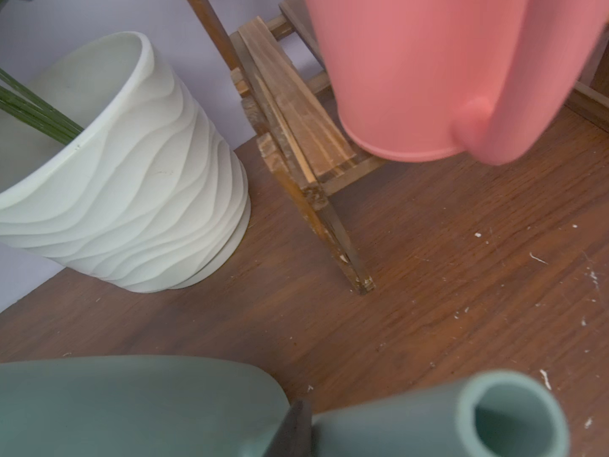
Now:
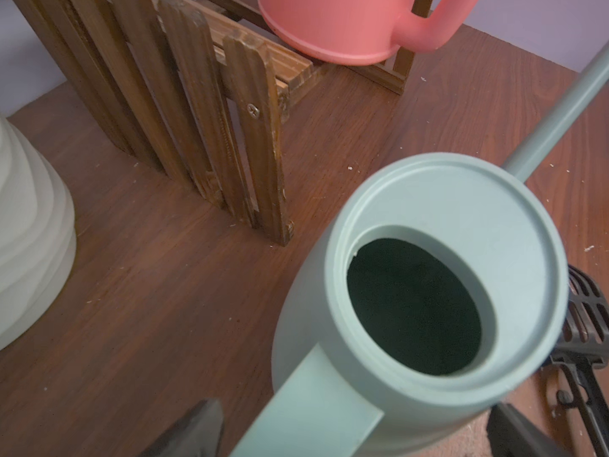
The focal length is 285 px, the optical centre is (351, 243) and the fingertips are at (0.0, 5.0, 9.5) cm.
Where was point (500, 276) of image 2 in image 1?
out of view
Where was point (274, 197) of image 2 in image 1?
[337, 259]
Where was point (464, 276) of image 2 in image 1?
out of view
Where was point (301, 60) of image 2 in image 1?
[346, 151]
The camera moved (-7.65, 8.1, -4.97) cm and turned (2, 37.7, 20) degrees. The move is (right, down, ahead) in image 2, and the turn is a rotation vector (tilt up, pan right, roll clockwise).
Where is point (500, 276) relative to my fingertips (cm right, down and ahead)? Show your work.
Match in image 1: out of view, so can't triangulate
Depth by eye ≈ 10.2 cm
Right of the camera = (x − centre x) × depth ÷ focal length = (500 − 351) × 10.2 ÷ 285 = 5.3 cm
Down from the camera = (y − centre y) × depth ÷ focal length = (276 − 243) × 10.2 ÷ 285 = 1.2 cm
From the fingertips = (right, down, depth) − fingertips = (5.3, 1.2, 10.2) − (0.0, 5.0, 9.5) = (5.3, -3.8, 0.7) cm
Is that point where the fingertips would close? no
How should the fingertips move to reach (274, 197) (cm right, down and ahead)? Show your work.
Match in image 1: (337, 259)
Lens distortion: small
With the camera's turn undone = (337, 259) rotated by (-2, -37.7, -20) degrees = (124, 321)
Disparity in x = 124 − 274 = -150 px
Pixels from centre = 124 − 351 = -227 px
Depth = (focal length × move right − pixels from centre × move ahead) ÷ disparity = (285 × (-7.65) − (-227) × (-4.97)) ÷ (-150) = (-2180.25 − 1128.19) ÷ (-150) = -3308.44 ÷ (-150) = 22.1 cm
Right of the camera ≈ -6.0 cm
Down from the camera ≈ -3.3 cm
From the fingertips = (right, down, depth) − fingertips = (-6.0, -3.3, 22.1) − (0.0, 5.0, 9.5) = (-6.0, -8.3, 12.6) cm
Is that point where the fingertips would close? no
